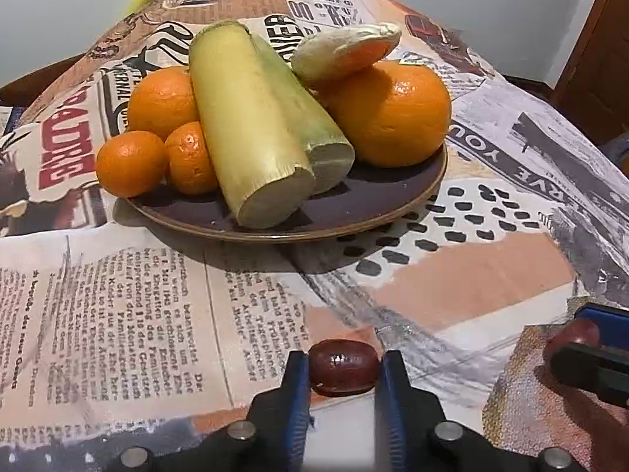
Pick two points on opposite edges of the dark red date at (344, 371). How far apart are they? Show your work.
True size ≈ 2.0 cm
Edge pixels: (343, 339), (346, 396)
Apparent size = sqrt((346 - 343)^2 + (396 - 339)^2) = 57 px
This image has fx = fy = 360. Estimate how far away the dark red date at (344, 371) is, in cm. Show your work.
Distance from the camera = focal length * true size / apparent size = 360 * 2.0 / 57 = 12.6 cm
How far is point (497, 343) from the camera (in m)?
0.141
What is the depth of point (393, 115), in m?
0.159
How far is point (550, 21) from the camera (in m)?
1.451
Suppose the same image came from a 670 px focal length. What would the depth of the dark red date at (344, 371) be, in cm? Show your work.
Distance from the camera = focal length * true size / apparent size = 670 * 2.0 / 57 = 23.5 cm
